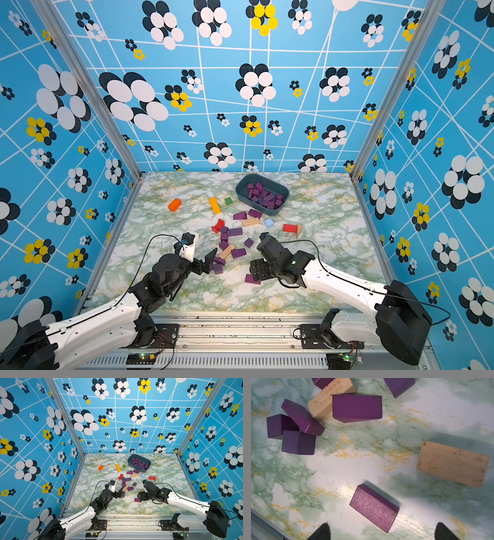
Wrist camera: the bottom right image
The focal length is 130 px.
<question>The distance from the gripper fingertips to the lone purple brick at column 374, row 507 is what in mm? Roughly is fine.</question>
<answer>67</answer>
